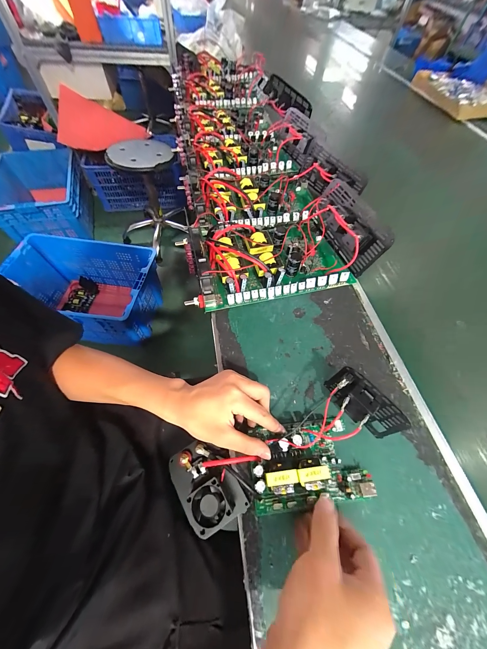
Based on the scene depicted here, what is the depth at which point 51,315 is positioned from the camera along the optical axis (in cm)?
29.4

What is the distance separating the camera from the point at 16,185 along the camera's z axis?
1371 mm

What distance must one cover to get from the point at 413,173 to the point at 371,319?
3.376 ft

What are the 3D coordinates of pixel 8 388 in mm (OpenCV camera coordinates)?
(-228, 62, 220)

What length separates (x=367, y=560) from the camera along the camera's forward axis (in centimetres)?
20.4

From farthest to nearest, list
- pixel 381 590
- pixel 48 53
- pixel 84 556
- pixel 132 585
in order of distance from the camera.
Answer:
pixel 48 53 > pixel 132 585 > pixel 84 556 > pixel 381 590

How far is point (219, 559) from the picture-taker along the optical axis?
409mm

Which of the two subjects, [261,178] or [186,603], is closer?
[186,603]

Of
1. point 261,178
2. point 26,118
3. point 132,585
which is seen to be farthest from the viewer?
point 26,118

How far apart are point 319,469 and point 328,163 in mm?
610

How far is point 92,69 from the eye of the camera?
113.7cm

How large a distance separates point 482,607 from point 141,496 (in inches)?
17.53

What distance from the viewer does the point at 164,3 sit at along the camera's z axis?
1.159 metres

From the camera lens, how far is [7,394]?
0.219 m

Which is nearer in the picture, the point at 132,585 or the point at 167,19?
the point at 132,585

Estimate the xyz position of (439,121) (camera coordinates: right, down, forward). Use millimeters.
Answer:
(723, -749, 837)

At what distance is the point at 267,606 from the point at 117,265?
1257 millimetres

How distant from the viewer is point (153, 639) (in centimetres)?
32.7

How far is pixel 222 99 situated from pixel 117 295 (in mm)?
998

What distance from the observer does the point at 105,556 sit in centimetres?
34.0

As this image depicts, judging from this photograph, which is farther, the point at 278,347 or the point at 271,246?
the point at 271,246

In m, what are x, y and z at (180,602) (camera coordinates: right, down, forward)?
(-0.094, 0.417, 0.340)

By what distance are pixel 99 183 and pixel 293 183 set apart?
141.4 cm
